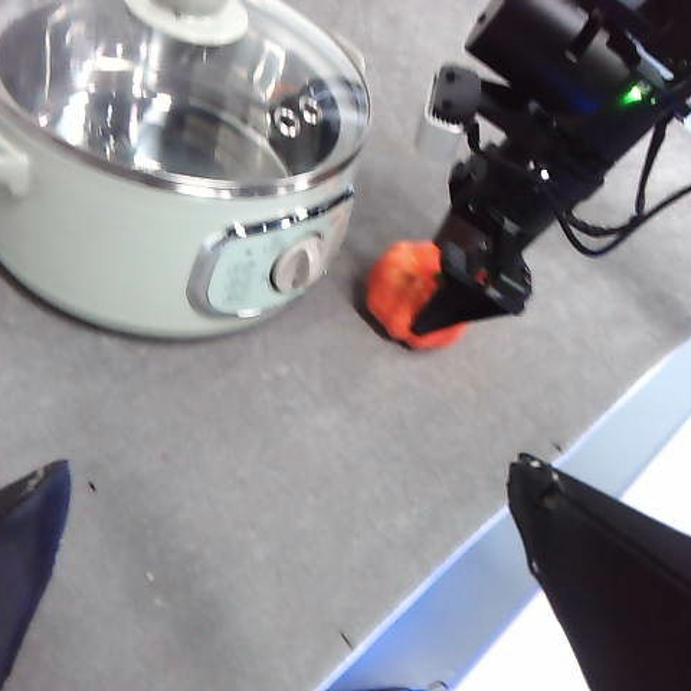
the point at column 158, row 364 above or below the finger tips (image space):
Above.
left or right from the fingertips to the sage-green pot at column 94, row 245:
Left.
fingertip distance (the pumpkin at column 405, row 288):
34.6 centimetres.
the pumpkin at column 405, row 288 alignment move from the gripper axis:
Right: 8.0 centimetres and down: 5.2 centimetres.
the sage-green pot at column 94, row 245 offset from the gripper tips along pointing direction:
23.7 centimetres.
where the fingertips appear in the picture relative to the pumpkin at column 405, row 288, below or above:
Below.
